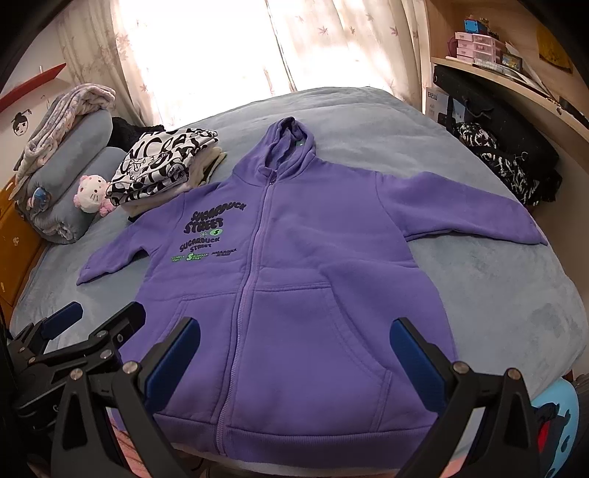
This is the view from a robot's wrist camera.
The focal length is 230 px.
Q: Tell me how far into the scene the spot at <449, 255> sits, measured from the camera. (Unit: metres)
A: 0.292
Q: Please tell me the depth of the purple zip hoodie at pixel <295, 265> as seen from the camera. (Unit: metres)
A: 0.330
